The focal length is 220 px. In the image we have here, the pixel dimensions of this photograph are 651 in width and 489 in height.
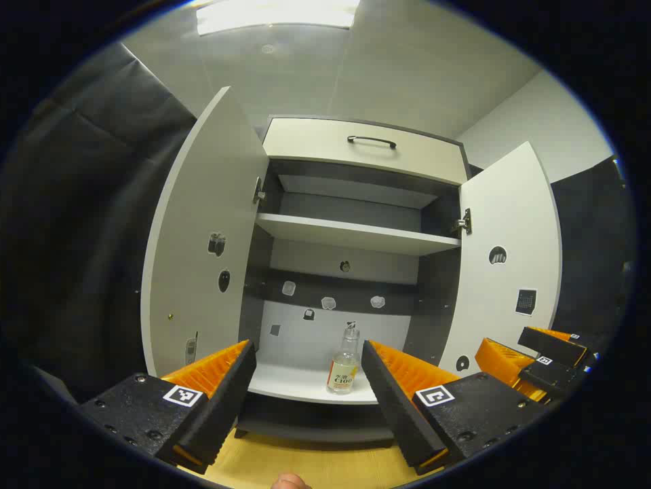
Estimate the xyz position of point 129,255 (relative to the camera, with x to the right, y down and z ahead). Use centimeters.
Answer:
(-62.6, 3.5, 48.5)

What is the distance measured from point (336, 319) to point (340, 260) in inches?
8.22

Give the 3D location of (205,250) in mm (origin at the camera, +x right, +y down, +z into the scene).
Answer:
(-158, 8, 255)

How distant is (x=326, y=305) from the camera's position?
0.640 m

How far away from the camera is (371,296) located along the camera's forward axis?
647mm

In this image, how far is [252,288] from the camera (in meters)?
0.501

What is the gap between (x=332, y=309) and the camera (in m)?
0.637

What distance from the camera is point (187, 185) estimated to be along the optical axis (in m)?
0.195

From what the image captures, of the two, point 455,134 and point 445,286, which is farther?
point 455,134

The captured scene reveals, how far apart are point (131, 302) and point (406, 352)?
0.922 metres

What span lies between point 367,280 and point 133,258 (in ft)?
2.545

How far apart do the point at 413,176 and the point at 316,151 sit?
0.759 ft

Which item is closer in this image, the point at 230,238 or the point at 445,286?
the point at 230,238

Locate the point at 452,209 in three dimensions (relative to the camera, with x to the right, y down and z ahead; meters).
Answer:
(0.327, -0.102, 0.482)

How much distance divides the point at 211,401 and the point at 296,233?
502 mm

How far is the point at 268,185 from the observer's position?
490 millimetres

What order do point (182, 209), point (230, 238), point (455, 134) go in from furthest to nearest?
point (455, 134), point (230, 238), point (182, 209)

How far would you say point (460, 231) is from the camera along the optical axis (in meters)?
0.439

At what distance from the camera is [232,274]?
1.145 ft

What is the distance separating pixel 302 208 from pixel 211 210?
0.435 m

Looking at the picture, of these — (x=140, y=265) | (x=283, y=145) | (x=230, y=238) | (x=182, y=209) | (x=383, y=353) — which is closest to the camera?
(x=383, y=353)

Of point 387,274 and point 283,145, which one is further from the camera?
point 387,274

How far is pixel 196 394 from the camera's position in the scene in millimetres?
60
